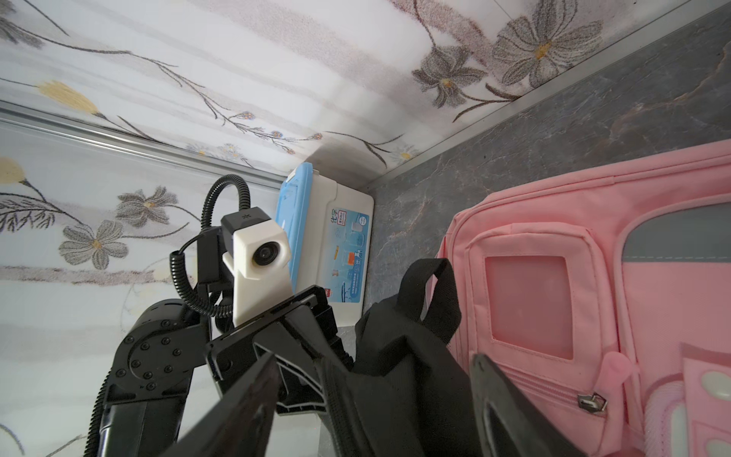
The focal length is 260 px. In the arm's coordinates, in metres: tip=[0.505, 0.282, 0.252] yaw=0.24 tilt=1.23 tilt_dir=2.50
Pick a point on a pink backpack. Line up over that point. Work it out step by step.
Pink backpack: at (590, 258)
Going straight down, the gripper lands at: (603, 350)
Offset right in the picture: about 0.009 m, ignoring height (the point only appears left of the landing spot because of the viewpoint)
Offset up in the picture: about 0.058 m
Picture right, in the arm's axes = (cos(yaw), sin(yaw)) = (cos(0.24), sin(0.24)) = (0.971, 0.238)
Picture up, in the arm's axes = (-sin(yaw), cos(yaw)) = (-0.238, 0.971)
Move = offset right * picture right + offset up * picture up = 0.009 * (0.971, 0.238) + 0.058 * (-0.238, 0.971) = (-0.005, 0.058) m
Target = tip + move = (0.505, 0.282) + (-0.005, 0.058) = (0.500, 0.340) m
Length of the move = sqrt((-0.005)^2 + 0.058^2) = 0.058 m
Lined up before the move (within 0.02 m)? 0.058 >= 0.02, so no
